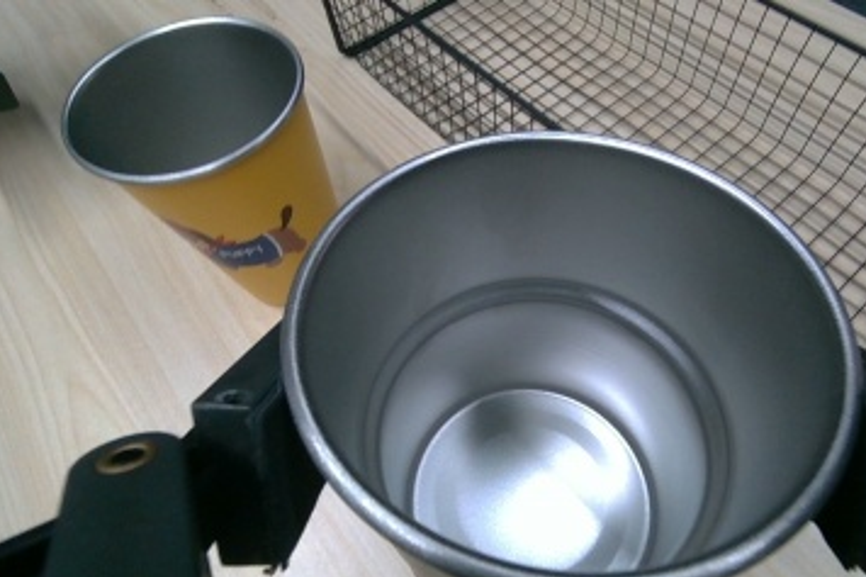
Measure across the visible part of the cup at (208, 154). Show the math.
Physical span ≈ 8.1 cm
Opposite edges: (160, 218), (291, 45)
Span in the image = √((291 − 160)² + (218 − 45)²) = 217 px
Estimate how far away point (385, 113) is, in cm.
34.2
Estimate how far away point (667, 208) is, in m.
0.094
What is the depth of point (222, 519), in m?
0.070
